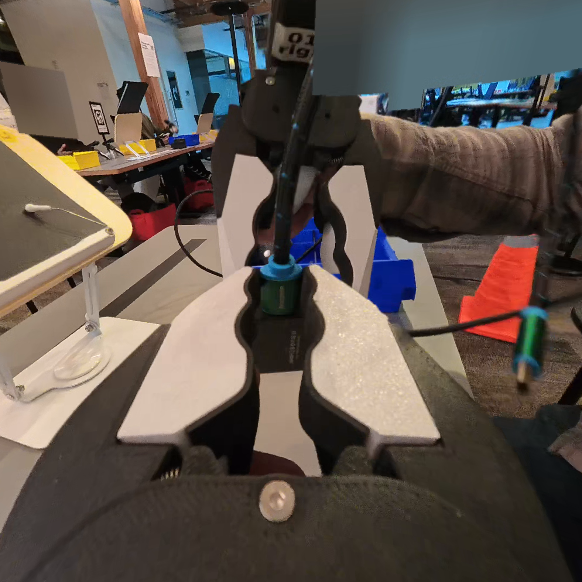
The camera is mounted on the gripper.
Query: Which has the lower depth value, the surface at x=144, y=245 or the surface at x=31, y=423?
Result: The surface at x=31, y=423.
Query: Order the surface at x=513, y=295 and the surface at x=428, y=416 by distance to the camera: which is closest?
Result: The surface at x=428, y=416.
Query: Work out how far the surface at x=23, y=361 is from the camera's viewpoint.
Result: 45.2 cm.
Query: Distance from camera to the surface at x=372, y=399 minus distance to the surface at x=299, y=523: what is it?
Result: 2.4 cm.
Query: If you measured straight from the surface at x=513, y=295 to the surface at x=144, y=245 with a ruler, what would you get?
Result: 147.5 cm.
Query: For the log: distance between the surface at x=299, y=523 and the surface at x=23, y=361?
Result: 59.4 cm.
Query: Not the pixel distance, the real one: how far is the surface at x=372, y=399 from the surface at x=428, y=416?
Result: 1.2 cm.
